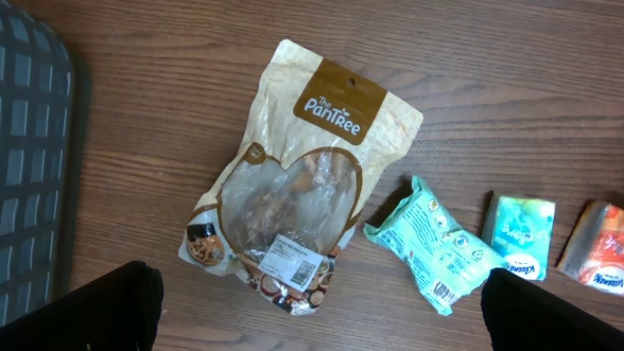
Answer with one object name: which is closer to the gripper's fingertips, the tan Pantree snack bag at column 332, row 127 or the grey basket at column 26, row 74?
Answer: the tan Pantree snack bag
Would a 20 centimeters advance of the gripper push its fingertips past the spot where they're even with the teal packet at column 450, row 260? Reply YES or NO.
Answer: YES
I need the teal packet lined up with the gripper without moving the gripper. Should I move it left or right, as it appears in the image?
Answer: left
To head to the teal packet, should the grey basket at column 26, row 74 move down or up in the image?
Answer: down
